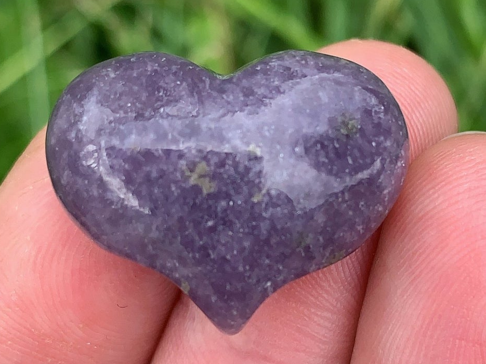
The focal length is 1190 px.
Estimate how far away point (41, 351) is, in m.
0.11
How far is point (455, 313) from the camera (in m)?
0.10
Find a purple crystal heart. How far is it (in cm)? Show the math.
Pixel: (227, 168)
Edge pixels: (50, 165), (404, 171)
Apparent span = sqrt((404 - 50)**2 + (171 - 165)**2) = 354 px
Actual span ~ 3.0 cm
Distance = focal length * actual span / apparent span = 1190 * 3.0 / 354 = 10.1 cm
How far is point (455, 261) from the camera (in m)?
0.10
